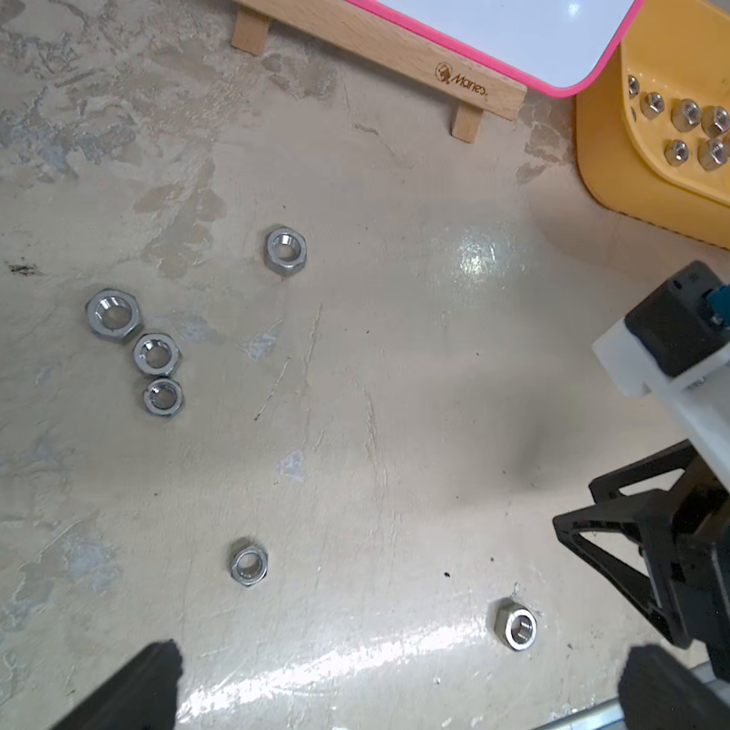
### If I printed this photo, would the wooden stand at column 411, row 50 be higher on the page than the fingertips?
Yes.

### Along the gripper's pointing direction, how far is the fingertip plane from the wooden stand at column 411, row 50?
268 mm.

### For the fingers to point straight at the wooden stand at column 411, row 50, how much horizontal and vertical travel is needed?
Right: 2 mm; up: 138 mm.

